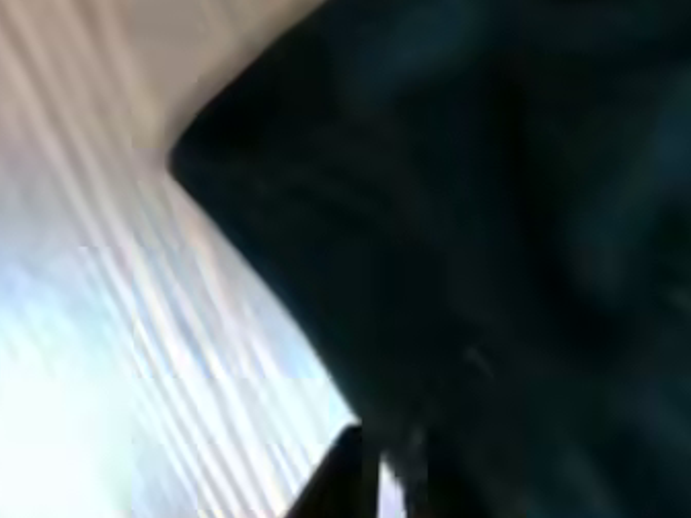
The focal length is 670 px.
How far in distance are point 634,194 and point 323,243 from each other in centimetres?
9.4

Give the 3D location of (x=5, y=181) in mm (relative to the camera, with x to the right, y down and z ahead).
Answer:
(-103, -24, 210)

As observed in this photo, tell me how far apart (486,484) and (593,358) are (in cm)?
5.2

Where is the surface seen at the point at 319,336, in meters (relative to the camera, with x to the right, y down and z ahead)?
(-0.007, 0.024, 0.209)

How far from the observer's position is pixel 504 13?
0.186 meters

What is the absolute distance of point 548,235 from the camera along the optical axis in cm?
19.8

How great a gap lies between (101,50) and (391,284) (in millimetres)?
112

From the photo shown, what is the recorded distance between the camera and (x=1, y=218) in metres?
0.212

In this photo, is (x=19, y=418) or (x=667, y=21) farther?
(x=19, y=418)

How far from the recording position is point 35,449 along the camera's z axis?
0.741ft

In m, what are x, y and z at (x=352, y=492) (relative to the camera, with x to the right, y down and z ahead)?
(0.001, 0.026, 0.077)

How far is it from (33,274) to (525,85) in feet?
0.529

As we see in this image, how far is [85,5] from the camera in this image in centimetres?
20.0

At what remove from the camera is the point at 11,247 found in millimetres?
214

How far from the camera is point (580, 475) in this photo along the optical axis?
21.1 centimetres

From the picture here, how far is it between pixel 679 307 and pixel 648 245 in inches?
0.88

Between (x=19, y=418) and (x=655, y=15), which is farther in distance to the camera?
(x=19, y=418)

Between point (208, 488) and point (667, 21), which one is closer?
point (667, 21)

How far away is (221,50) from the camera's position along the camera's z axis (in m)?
0.201

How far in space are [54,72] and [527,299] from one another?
158 millimetres

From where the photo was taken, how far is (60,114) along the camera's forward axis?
206 mm
